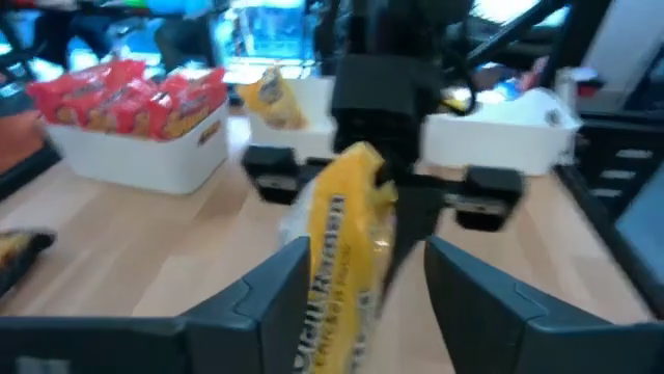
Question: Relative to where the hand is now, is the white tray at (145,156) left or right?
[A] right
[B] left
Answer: [B]

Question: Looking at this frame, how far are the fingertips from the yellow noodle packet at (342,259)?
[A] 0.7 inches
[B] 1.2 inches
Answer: [A]

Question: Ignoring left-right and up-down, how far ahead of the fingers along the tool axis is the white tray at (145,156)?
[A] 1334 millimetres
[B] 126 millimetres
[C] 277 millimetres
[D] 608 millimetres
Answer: [C]

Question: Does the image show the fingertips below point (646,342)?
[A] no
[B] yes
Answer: [A]

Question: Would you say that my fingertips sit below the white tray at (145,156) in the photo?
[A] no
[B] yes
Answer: [B]

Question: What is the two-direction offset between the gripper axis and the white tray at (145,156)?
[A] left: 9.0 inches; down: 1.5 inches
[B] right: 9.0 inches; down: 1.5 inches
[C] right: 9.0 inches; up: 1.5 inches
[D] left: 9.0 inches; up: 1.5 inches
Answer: [A]

